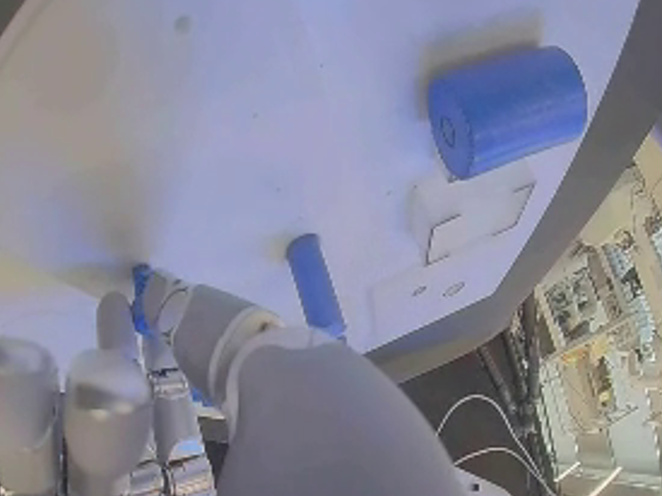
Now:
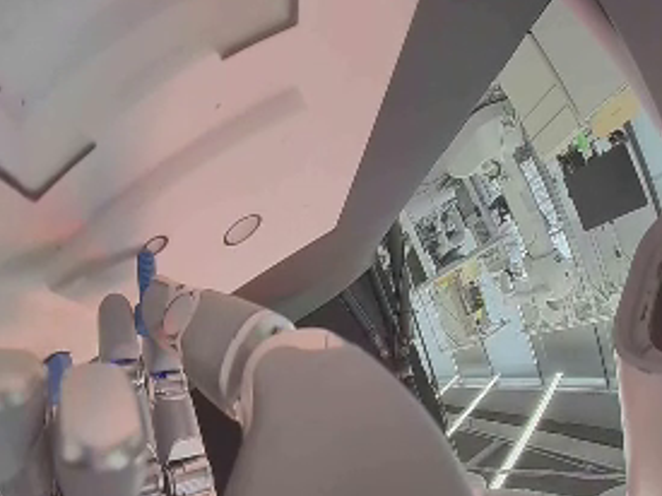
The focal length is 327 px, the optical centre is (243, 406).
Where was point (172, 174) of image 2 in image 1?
[443, 259]
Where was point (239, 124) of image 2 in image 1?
[474, 242]
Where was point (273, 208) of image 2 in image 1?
[468, 279]
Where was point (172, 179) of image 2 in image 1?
[442, 261]
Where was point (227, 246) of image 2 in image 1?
[441, 297]
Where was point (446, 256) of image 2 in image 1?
[576, 329]
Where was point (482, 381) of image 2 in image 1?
[603, 473]
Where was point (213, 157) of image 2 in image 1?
[459, 254]
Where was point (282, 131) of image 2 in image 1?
[487, 244]
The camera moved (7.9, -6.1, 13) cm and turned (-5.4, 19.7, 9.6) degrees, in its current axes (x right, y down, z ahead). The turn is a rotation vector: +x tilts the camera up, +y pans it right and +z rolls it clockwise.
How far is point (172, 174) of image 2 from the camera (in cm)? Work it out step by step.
In image 1: (443, 259)
Lens distortion: too large to triangulate
Depth ≈ 10.1 cm
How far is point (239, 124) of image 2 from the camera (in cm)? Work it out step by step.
In image 1: (474, 242)
Lens distortion: too large to triangulate
Depth ≈ 9.6 cm
